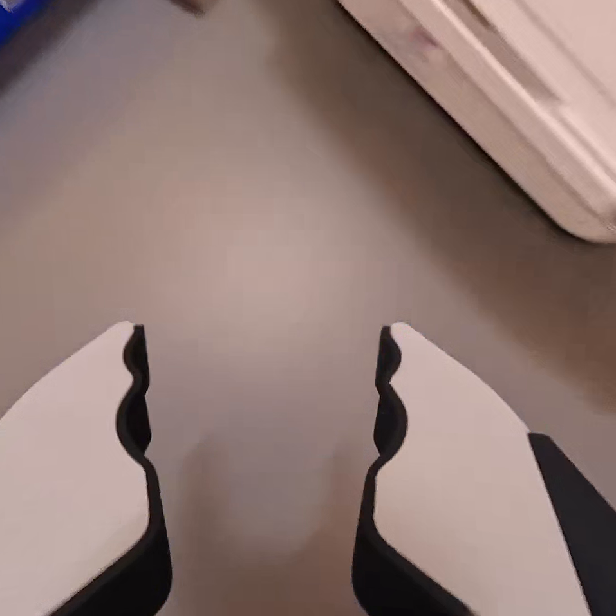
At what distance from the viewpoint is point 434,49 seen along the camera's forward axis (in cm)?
30.9

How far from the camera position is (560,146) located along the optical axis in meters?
0.193

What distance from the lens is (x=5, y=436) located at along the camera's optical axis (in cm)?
8.3

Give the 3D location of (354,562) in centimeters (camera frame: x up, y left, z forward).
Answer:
(-3.9, -0.7, 7.6)

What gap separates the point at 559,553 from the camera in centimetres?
7.0

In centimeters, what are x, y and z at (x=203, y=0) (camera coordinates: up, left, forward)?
(17.3, 6.2, 31.0)

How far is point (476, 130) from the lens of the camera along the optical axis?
30.6cm

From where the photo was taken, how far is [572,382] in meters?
0.285

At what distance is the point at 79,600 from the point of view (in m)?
0.058

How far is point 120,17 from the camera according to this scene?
312 millimetres

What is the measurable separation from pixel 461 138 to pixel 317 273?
11.2 cm

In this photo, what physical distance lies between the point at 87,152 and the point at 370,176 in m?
0.160

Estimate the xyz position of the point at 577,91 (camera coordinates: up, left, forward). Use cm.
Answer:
(7.1, -8.9, 19.2)

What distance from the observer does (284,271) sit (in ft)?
0.944
